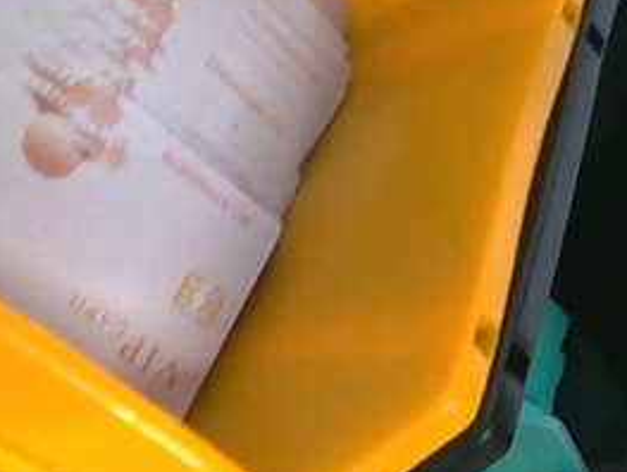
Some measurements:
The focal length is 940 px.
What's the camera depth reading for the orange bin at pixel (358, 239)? About 210 mm from the camera.
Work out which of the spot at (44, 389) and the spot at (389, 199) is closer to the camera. Looks like the spot at (44, 389).
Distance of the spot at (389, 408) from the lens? Around 173 mm.
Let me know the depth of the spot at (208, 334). I'd say 208 mm.
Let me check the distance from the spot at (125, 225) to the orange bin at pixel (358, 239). It comes to 52 mm.
